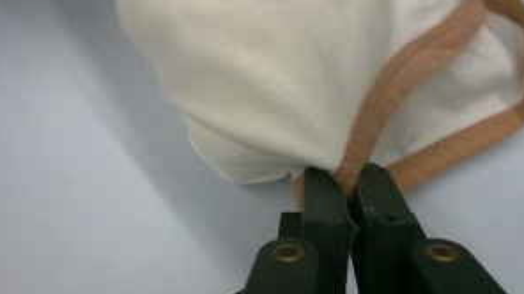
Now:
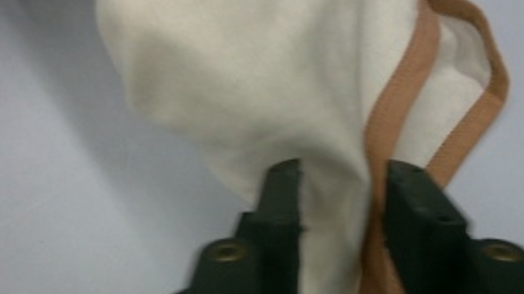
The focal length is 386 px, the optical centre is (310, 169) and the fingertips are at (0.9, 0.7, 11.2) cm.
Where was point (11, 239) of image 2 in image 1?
[51, 231]
